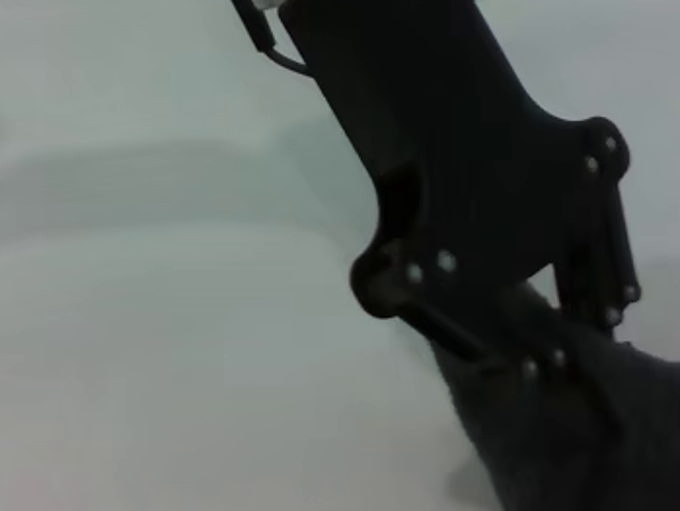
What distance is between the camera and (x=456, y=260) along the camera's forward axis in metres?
0.295

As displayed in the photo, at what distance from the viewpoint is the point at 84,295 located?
44.4 centimetres

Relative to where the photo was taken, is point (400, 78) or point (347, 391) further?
point (347, 391)

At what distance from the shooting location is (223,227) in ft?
1.549

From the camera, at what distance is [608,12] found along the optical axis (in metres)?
0.588

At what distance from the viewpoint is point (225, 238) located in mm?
467

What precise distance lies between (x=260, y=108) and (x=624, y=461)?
28.8 centimetres

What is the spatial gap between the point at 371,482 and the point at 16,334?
0.146 m

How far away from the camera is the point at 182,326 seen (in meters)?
0.428

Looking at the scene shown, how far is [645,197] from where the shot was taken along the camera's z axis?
47.4 centimetres

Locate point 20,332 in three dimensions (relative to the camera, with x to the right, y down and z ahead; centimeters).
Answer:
(-11.6, 2.8, 43.0)

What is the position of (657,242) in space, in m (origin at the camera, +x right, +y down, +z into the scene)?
(0.120, -0.005, 0.453)

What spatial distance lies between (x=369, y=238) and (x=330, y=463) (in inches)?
4.46

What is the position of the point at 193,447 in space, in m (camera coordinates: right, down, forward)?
(-0.047, 0.062, 0.385)

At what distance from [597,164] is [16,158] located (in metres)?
0.292

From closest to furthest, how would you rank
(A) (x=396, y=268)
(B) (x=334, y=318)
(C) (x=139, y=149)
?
1. (A) (x=396, y=268)
2. (B) (x=334, y=318)
3. (C) (x=139, y=149)

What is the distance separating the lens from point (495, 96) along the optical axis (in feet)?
0.992

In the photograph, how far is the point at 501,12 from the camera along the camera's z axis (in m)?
0.594

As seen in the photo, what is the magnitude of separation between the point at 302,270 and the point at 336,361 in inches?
2.00

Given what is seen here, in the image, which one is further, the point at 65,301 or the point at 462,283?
the point at 65,301

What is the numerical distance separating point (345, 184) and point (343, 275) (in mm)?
59

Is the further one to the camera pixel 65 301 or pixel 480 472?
pixel 65 301

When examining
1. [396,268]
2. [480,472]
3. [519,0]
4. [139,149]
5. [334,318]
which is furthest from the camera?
[519,0]
